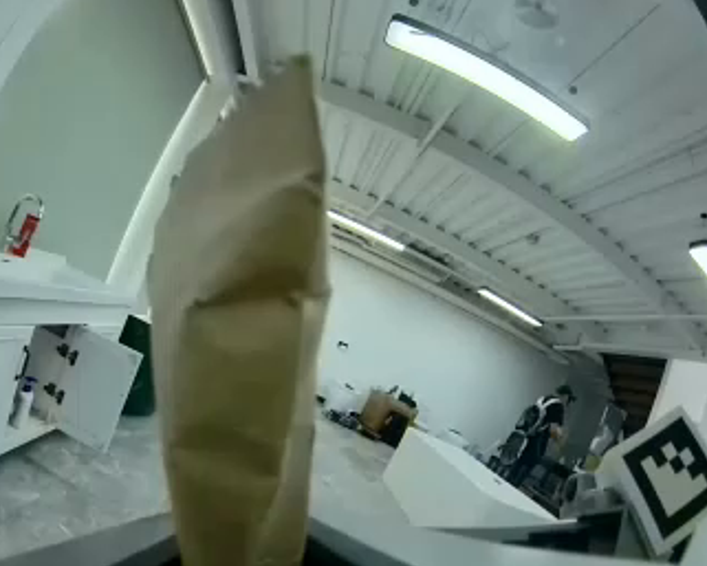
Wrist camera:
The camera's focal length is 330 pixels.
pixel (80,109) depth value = 1.20 meters
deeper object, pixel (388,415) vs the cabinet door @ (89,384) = Pixel (388,415)
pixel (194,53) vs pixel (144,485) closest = Pixel (144,485)
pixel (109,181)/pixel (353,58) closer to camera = Pixel (109,181)
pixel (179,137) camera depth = 2.38 meters
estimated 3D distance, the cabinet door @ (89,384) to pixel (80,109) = 1.34 meters
